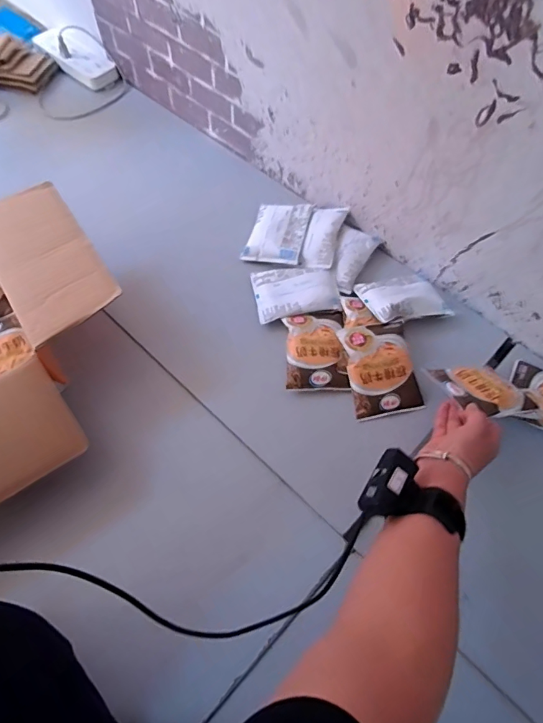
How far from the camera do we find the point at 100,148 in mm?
932

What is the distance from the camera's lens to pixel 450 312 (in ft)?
2.260

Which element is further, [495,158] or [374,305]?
[374,305]

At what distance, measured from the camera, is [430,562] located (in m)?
0.382

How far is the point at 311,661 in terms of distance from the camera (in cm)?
34.5

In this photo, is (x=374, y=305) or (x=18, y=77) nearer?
(x=374, y=305)

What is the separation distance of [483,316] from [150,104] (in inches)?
30.65

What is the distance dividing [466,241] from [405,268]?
124mm

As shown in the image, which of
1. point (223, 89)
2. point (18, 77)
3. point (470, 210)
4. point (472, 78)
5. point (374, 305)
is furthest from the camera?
point (18, 77)

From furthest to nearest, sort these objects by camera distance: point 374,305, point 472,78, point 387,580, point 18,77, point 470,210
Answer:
point 18,77, point 374,305, point 470,210, point 472,78, point 387,580

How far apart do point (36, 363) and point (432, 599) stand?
19.34 inches

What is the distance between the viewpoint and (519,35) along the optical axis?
439 mm

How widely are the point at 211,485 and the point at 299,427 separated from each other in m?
0.144

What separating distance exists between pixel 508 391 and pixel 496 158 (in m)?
0.281

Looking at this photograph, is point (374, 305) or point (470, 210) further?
point (374, 305)

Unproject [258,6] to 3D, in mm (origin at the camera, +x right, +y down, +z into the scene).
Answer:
(-19, -484, 620)

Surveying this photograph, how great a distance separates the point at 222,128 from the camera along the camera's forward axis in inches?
33.44

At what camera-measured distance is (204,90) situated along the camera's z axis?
81.4 centimetres

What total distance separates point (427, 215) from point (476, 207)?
77mm

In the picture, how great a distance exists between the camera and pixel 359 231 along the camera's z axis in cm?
76.7

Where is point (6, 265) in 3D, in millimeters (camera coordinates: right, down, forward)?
(-363, -131, 601)

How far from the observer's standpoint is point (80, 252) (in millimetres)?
611

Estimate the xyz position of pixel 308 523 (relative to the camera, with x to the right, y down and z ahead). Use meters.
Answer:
(0.045, 0.203, 0.559)
